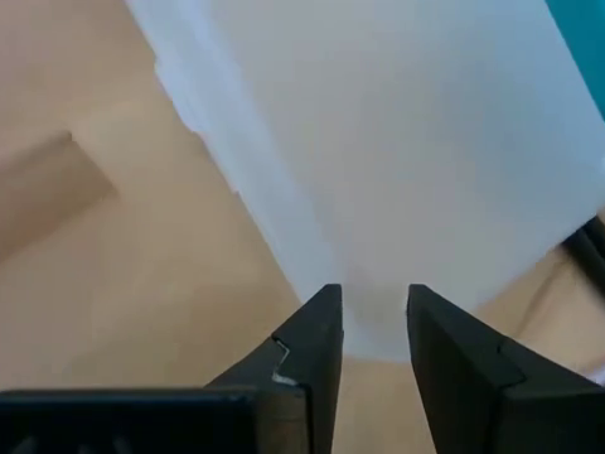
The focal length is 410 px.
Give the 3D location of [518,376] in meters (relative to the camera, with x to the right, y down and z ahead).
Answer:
(0.032, 0.022, 0.058)

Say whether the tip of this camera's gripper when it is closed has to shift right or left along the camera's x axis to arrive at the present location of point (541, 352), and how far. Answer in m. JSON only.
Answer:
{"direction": "right", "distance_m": 0.078}

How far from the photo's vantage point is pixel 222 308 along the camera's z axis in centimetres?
12.5

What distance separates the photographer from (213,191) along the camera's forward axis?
0.13 metres

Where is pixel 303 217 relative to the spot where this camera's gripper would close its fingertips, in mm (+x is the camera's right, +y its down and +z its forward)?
(-19, -23, 22)

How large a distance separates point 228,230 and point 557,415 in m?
0.10

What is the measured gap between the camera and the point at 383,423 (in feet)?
0.44

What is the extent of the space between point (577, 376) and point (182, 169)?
11.1 cm

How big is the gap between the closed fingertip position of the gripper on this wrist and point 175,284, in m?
0.06

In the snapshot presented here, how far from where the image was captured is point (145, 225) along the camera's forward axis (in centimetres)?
12.2

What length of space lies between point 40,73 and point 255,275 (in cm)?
8.2

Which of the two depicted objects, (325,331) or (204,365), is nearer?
(325,331)

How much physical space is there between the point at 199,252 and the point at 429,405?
0.08m

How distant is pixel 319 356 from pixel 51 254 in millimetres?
86

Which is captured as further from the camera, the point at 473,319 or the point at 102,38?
the point at 102,38

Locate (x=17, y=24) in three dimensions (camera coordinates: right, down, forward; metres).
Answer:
(-0.077, -0.055, 0.118)

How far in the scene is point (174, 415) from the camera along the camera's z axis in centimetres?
3.6

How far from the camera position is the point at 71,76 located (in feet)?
0.40

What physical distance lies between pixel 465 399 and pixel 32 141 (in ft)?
0.41

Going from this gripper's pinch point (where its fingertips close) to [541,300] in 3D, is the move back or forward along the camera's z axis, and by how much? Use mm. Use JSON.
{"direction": "forward", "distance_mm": 52}

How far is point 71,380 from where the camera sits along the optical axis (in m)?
0.11

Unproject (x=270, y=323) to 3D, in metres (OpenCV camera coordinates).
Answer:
(-0.010, 0.030, 0.128)

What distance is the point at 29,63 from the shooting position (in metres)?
0.12

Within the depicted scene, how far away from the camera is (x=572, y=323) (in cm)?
16.3

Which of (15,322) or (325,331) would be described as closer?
(325,331)
